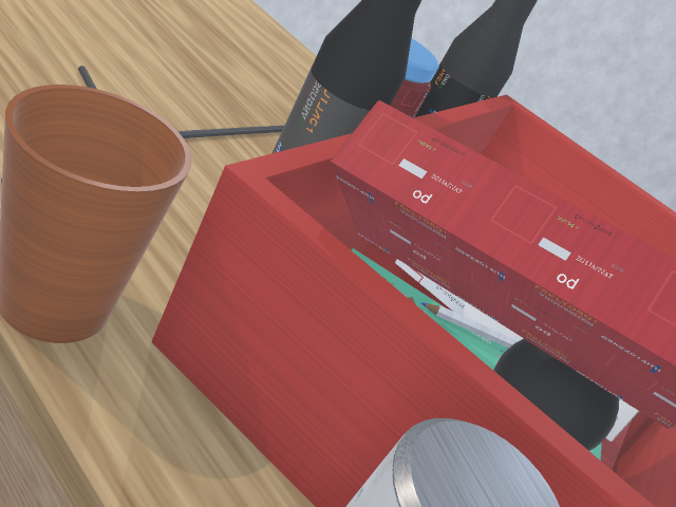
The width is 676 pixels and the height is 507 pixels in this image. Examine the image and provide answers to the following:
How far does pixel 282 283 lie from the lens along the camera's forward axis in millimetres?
307

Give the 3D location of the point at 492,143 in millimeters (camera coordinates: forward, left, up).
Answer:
(616, -140, 100)

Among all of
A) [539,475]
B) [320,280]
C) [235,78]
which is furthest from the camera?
[235,78]

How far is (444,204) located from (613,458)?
0.920 feet

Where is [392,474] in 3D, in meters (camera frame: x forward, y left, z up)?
(0.215, -0.017, -0.070)

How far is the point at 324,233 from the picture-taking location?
0.982ft

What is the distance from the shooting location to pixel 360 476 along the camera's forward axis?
31.4 cm

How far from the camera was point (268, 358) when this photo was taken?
32.5 centimetres

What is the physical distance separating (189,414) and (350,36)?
0.817ft

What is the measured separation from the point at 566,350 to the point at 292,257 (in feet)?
0.449

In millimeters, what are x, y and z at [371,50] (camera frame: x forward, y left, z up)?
(426, -21, 128)

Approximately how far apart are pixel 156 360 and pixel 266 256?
0.331 feet

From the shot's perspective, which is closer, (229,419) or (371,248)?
(229,419)

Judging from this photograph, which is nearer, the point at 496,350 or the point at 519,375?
the point at 519,375

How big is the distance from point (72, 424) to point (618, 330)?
24.0 centimetres

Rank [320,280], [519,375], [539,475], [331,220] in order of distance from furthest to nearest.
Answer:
[331,220]
[519,375]
[320,280]
[539,475]

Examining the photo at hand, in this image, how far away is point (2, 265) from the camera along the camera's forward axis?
1.054 feet

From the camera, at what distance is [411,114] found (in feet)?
1.850

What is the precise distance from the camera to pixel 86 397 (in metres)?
0.326

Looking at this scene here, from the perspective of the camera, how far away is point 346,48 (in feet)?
1.409

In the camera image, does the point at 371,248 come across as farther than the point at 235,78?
No

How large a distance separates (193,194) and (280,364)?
8.30 inches

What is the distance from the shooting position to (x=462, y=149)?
0.981 ft
